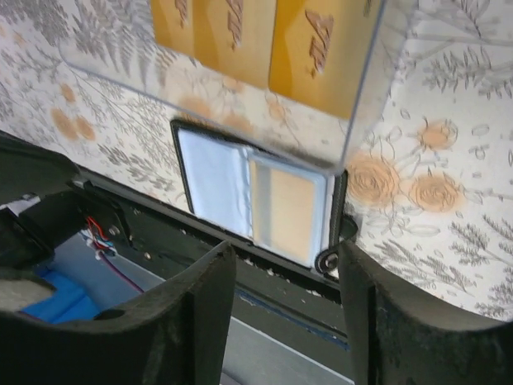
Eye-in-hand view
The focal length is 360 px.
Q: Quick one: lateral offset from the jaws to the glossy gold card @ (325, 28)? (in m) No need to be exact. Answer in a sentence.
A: I need to move sideways to line up with the glossy gold card @ (325, 28), and the move is 0.02 meters right.
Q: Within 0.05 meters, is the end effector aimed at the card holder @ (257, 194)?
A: no
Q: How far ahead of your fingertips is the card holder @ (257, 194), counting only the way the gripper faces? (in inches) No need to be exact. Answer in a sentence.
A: The remaining forward travel before the fingers are even with the card holder @ (257, 194) is 4 inches.
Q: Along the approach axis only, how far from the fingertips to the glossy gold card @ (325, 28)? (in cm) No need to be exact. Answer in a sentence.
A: The forward distance from the fingertips along the approach axis to the glossy gold card @ (325, 28) is 10 centimeters.
